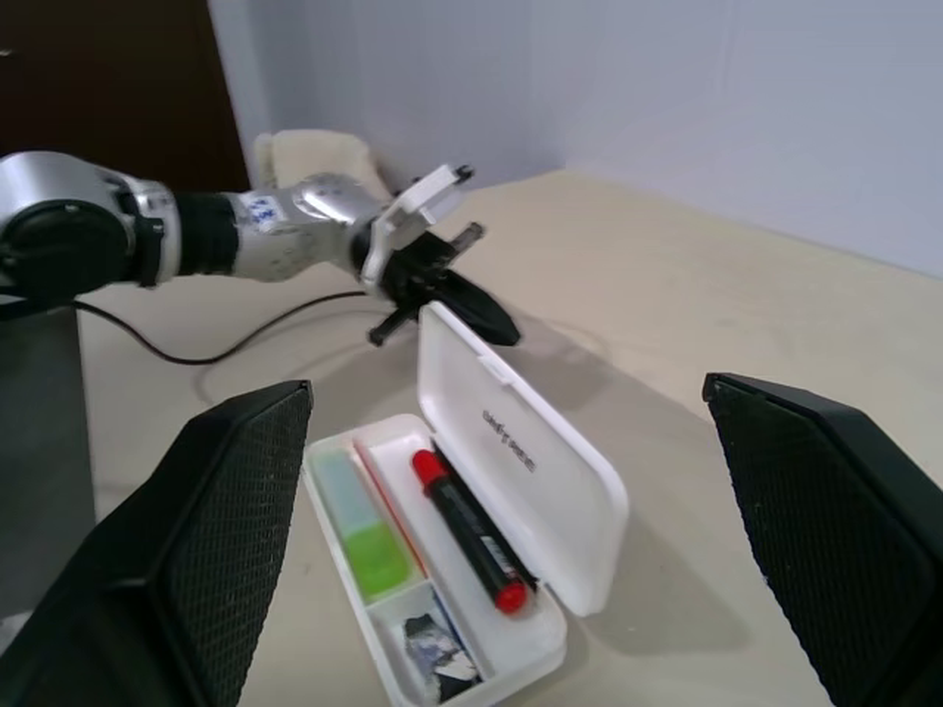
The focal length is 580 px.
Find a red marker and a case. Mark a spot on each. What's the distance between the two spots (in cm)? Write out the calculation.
Red marker: pixel (503, 582), depth ~ 28.0 cm
Case: pixel (548, 489), depth ~ 28.1 cm
Offset across the image ~ 5.0 cm
Depth offset = 28.1 - 28.0 = 0.1 cm
Distance = sqrt(offset across the image**2 + depth offset**2) = sqrt(5.0**2 + 0.1**2) = 5.0 cm
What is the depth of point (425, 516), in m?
0.347
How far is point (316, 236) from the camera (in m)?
0.418
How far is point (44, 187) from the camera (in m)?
0.298
